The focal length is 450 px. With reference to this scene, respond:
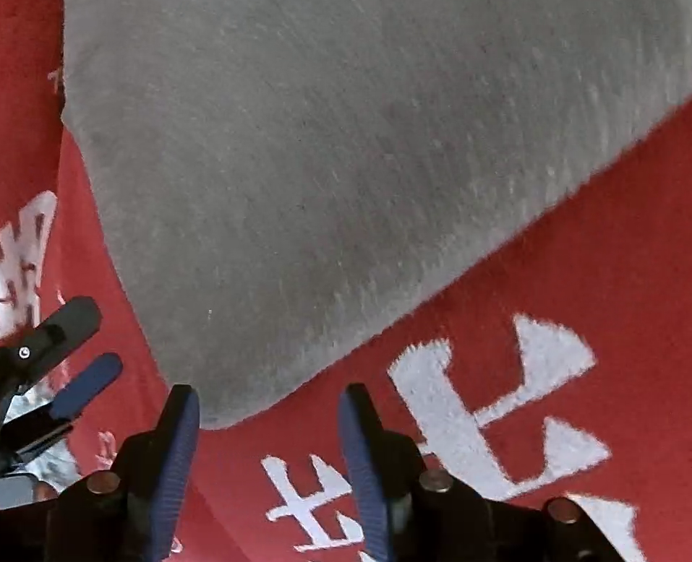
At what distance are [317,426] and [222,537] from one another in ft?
0.651

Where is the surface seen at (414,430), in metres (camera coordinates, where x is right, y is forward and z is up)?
(0.026, 0.152, -0.053)

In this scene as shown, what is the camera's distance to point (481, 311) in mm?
126

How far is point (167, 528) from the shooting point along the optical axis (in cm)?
7.5

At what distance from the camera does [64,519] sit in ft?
0.194

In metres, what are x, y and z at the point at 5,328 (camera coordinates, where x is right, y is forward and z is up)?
(-0.476, 0.494, -0.068)

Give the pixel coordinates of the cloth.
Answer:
(387,82)

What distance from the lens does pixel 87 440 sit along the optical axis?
0.484 m

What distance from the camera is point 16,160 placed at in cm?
30.5

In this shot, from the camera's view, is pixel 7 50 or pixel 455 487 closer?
pixel 455 487

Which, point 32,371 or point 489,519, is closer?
point 489,519

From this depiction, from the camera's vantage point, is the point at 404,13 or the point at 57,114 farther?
the point at 57,114

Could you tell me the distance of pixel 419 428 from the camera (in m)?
0.151

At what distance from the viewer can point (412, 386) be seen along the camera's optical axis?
5.85 inches

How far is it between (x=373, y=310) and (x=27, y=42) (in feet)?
0.991

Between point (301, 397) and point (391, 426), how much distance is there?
0.152ft

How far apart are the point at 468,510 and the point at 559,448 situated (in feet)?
0.221

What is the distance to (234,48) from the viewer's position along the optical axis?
15.0cm
